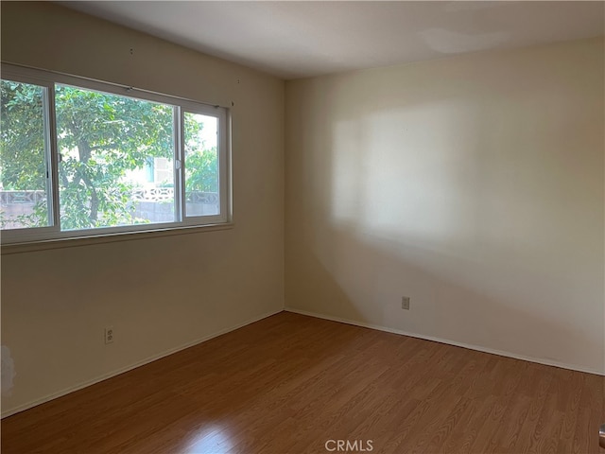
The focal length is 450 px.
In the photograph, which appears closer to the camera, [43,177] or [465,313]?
[43,177]

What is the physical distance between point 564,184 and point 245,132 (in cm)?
260

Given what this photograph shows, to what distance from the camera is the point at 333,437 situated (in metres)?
2.38

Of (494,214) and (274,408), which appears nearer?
(274,408)

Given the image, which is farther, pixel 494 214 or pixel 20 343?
pixel 494 214

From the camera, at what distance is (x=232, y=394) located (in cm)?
284

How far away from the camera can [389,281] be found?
13.3ft

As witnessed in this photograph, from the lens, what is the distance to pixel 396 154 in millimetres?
3896

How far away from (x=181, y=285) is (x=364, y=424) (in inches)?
70.4

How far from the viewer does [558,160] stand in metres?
3.23

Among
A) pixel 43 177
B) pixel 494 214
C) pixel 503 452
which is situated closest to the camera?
pixel 503 452

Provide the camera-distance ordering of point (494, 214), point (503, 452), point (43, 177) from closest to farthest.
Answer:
1. point (503, 452)
2. point (43, 177)
3. point (494, 214)

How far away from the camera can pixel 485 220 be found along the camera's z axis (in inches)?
139

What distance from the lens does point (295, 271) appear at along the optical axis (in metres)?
4.63

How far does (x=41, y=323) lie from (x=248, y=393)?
1315 mm

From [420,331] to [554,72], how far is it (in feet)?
7.48

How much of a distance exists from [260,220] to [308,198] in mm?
538

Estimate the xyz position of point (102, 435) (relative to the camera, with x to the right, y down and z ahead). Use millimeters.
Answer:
(-1055, 1100, 2365)

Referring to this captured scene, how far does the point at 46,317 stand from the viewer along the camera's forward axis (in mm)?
2684

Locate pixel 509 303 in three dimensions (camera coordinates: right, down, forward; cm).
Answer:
(162, 59, 349)

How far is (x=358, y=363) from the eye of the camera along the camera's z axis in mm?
3352

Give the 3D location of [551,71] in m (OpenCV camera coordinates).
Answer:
(1.79, -1.12, 3.21)

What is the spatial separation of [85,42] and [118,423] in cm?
228
